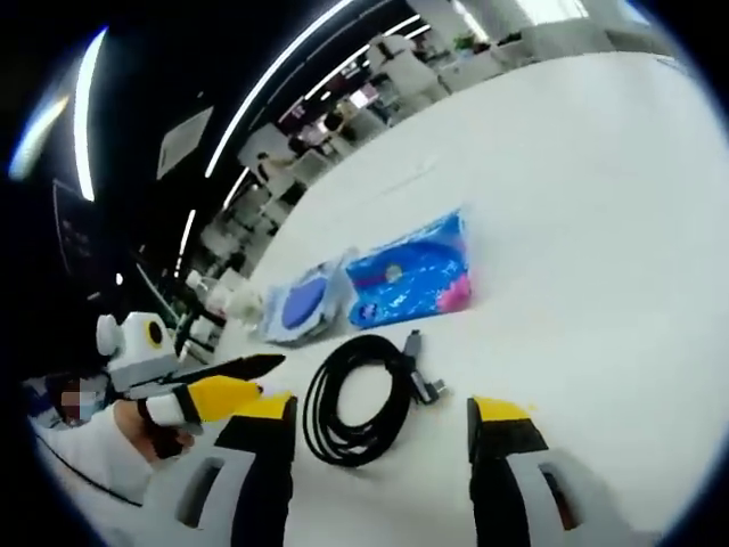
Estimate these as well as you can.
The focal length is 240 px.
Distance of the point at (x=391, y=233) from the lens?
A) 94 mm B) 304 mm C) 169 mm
B
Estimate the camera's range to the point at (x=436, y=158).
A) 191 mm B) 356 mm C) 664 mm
B
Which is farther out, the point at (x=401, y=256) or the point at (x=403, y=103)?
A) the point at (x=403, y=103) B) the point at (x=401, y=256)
A
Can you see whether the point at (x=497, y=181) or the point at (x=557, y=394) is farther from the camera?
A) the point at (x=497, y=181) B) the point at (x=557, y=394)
A
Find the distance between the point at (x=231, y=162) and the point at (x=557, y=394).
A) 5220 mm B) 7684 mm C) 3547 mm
A
